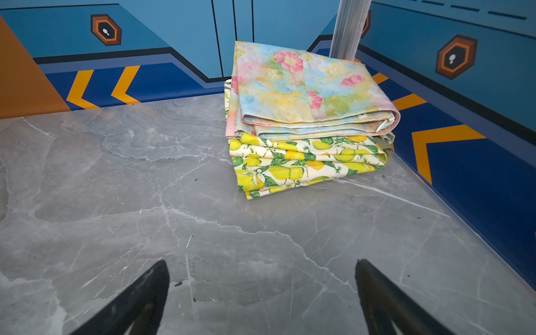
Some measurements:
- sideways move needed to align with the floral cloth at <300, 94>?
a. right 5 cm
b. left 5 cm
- a. right 5 cm
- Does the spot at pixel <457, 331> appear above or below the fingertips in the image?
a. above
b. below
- b. below
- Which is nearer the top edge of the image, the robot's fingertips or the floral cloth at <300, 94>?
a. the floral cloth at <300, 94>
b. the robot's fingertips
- a. the floral cloth at <300, 94>
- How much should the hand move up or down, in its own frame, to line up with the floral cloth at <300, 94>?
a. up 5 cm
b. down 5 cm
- a. up 5 cm
